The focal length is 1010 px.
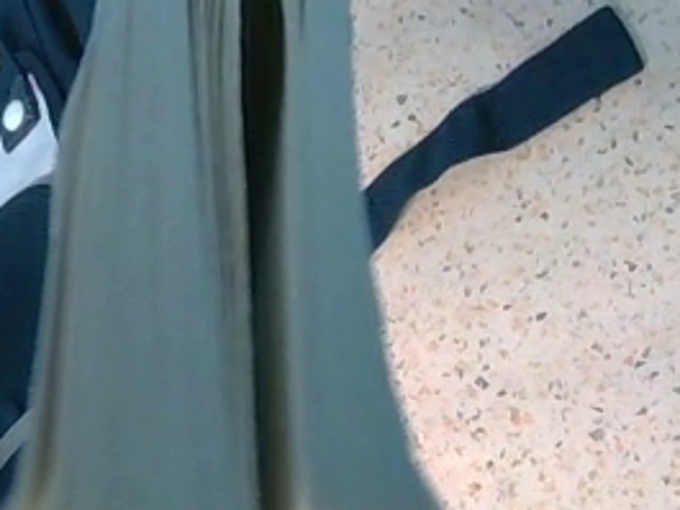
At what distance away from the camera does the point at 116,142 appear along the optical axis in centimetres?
5.9

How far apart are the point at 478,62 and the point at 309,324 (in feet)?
1.00

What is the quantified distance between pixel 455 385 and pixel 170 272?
28.4 cm

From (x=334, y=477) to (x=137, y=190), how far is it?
20 millimetres

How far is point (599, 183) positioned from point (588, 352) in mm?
50

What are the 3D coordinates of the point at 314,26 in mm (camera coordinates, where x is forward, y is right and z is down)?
(70, -2, -16)

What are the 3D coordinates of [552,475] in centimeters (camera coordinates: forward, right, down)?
(30.6, 6.1, 6.5)

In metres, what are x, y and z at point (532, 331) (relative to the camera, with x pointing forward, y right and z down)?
(0.319, 0.057, 0.024)

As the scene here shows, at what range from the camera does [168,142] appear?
0.06m

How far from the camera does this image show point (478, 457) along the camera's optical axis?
12.67 inches

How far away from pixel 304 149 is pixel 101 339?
0.02 m

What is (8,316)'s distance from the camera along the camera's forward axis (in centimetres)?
38.1

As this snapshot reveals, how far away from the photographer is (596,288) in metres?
0.31

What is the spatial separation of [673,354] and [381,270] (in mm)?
104

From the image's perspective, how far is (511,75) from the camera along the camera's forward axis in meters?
0.34

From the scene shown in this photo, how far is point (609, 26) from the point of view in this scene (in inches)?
12.58

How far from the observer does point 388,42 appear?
37.3 centimetres

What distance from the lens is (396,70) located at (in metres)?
0.37
